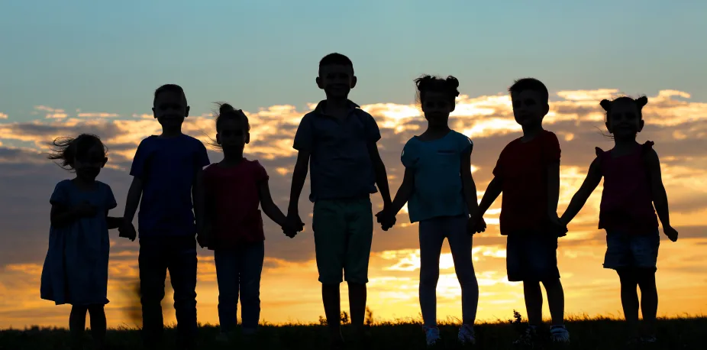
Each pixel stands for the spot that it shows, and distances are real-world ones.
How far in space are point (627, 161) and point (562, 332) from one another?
85.1 inches

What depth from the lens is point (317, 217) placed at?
906 centimetres

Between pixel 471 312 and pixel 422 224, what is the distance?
113cm

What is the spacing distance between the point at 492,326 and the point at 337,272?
3.92 m

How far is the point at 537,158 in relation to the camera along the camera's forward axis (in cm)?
916

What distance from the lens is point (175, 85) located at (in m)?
9.84

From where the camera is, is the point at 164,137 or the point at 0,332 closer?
the point at 164,137

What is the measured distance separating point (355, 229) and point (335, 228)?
218 millimetres

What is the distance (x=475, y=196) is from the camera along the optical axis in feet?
30.9

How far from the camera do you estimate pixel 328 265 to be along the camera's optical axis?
8938 mm

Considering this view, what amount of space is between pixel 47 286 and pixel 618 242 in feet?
22.9

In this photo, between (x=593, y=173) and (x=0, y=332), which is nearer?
(x=593, y=173)

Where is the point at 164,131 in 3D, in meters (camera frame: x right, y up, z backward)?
(-2.26, 0.52, -9.75)

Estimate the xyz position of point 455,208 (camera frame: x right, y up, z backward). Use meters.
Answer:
(1.15, -0.38, -9.21)

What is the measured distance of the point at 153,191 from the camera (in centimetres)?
948

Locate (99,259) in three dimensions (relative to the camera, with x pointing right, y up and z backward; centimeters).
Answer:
(-317, -105, -1019)

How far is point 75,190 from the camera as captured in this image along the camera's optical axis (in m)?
10.3

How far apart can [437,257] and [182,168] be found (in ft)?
10.3

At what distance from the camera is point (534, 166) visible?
360 inches

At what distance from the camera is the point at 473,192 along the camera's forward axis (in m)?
9.43
